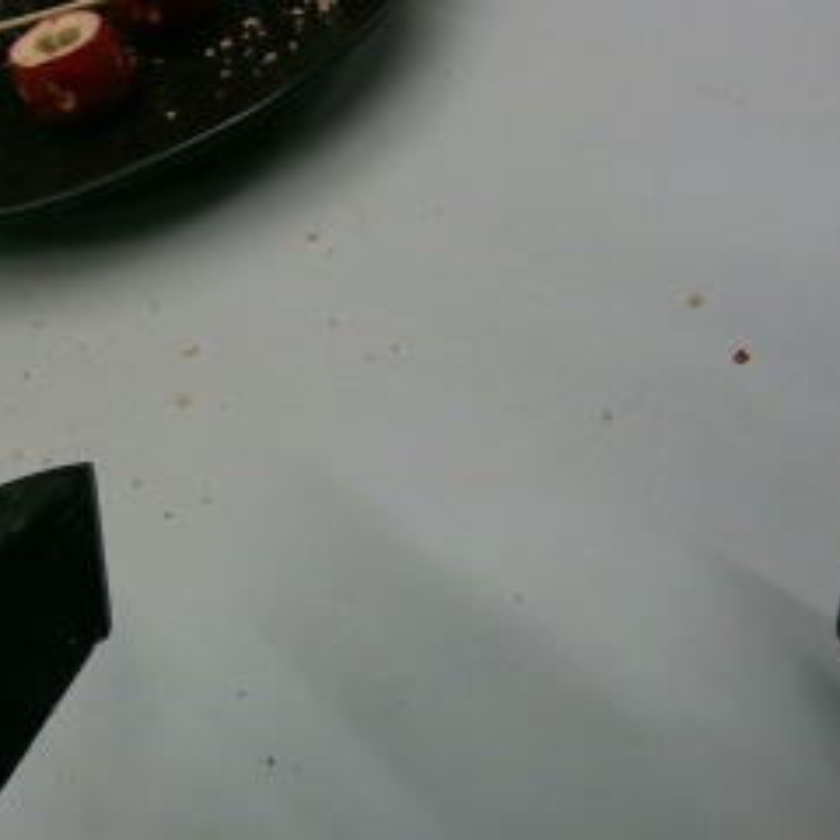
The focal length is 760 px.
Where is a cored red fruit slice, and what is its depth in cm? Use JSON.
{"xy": [71, 57], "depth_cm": 19.3}
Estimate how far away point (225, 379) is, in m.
0.157
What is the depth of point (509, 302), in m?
0.154
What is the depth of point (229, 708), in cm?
11.8
